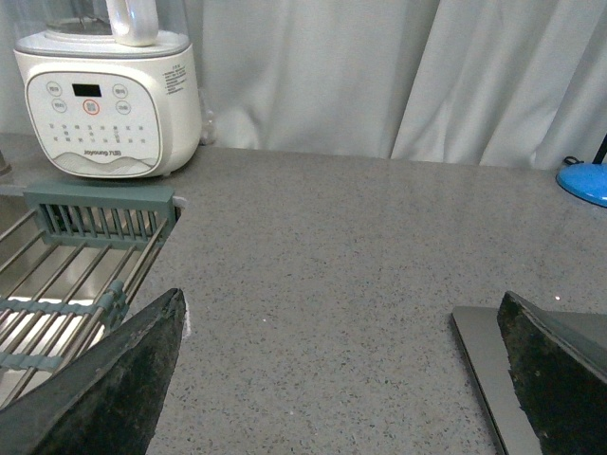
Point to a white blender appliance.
x=109, y=96
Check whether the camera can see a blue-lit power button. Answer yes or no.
no
